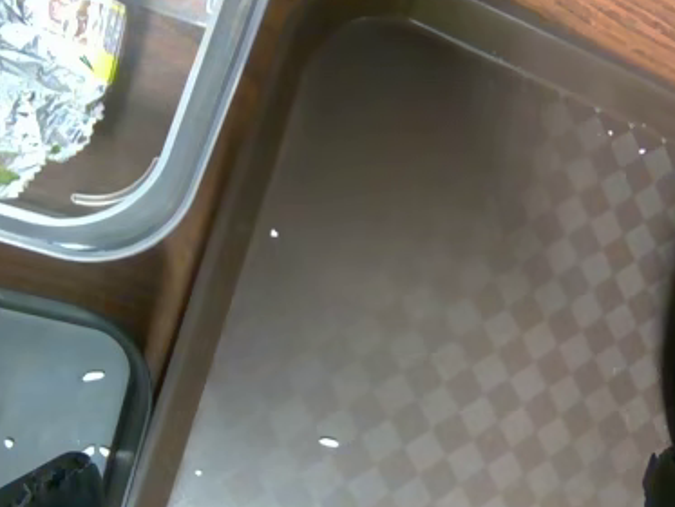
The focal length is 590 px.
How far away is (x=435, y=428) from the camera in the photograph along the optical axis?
0.218 meters

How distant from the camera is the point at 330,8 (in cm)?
21.4

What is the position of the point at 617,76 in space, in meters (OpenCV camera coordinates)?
(0.117, -0.074, 0.240)

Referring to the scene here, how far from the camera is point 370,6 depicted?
21.9 cm

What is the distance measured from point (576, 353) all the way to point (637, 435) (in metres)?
0.047

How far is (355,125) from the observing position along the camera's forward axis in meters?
0.217

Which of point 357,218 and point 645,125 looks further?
point 645,125

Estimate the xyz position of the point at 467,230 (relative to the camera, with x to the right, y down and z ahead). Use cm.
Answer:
(5.1, -0.9, 22.5)

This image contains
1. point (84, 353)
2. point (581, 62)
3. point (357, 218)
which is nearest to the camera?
point (84, 353)

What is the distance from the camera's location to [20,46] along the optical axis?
0.175m

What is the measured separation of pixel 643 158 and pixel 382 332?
13.7 centimetres

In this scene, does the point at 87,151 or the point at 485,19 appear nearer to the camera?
the point at 87,151

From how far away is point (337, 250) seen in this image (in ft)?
0.699

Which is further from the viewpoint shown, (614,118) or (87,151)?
(614,118)

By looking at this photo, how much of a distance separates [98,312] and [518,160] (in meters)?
0.164

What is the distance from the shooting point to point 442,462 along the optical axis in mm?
218

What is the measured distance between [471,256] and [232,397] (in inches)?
4.04

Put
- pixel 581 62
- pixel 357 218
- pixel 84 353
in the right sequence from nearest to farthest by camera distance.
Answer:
pixel 84 353 → pixel 357 218 → pixel 581 62

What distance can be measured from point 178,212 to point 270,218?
3.1 centimetres

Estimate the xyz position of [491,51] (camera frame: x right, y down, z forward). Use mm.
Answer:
(61, -79, 230)

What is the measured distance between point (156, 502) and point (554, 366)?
15.6cm

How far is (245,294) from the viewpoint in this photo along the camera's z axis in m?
0.204

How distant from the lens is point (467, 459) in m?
0.220
